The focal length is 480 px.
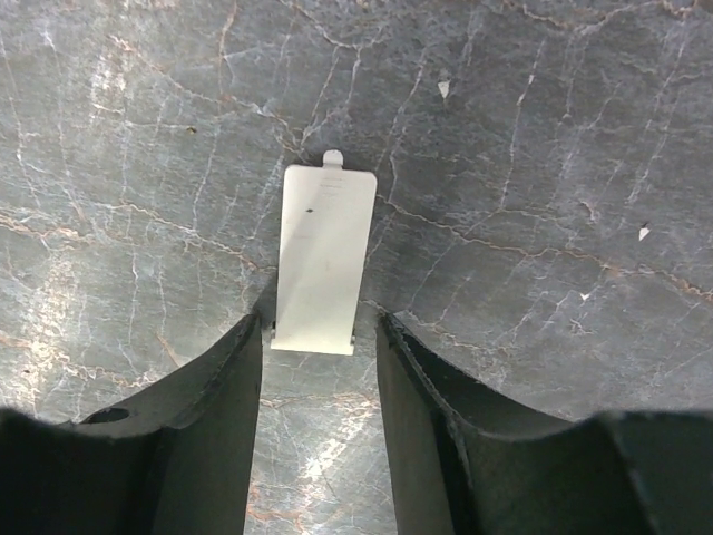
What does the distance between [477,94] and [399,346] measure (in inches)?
2.48

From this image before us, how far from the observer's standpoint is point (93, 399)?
0.165 m

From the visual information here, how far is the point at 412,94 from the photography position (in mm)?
117

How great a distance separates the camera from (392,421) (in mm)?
110

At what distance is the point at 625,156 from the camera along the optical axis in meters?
0.128

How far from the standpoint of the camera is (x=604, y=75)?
11.7 cm

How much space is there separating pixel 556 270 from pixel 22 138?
0.150 meters

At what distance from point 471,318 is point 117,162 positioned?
0.112 m

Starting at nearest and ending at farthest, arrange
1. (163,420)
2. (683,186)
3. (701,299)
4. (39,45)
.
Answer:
1. (163,420)
2. (39,45)
3. (683,186)
4. (701,299)

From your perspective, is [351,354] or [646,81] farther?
[351,354]

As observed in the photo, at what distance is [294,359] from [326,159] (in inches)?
2.73

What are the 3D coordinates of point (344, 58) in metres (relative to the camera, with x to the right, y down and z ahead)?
(-0.003, -0.048, 0.111)

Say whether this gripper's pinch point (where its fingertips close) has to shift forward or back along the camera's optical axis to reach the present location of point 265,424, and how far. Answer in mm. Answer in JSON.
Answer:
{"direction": "forward", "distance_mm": 26}

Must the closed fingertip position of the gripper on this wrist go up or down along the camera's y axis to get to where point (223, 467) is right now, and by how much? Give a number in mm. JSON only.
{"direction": "down", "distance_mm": 18}

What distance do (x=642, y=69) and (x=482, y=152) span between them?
3.9 cm

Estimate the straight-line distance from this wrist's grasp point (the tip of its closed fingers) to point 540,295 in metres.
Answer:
0.068

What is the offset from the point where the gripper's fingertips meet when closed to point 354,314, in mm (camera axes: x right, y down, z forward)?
(11, -3, 1)

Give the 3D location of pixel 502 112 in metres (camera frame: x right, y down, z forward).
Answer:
(0.036, -0.038, 0.120)

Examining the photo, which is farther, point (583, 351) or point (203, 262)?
point (583, 351)

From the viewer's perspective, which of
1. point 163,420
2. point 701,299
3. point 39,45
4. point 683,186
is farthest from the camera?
point 701,299

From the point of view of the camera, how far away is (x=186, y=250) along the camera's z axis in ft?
0.444

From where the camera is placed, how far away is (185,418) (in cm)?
7.1

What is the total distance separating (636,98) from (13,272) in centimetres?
17.6

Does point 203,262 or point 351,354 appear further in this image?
point 351,354

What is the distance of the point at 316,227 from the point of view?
0.131m

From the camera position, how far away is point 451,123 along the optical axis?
0.396ft

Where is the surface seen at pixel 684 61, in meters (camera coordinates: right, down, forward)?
(0.076, -0.048, 0.116)
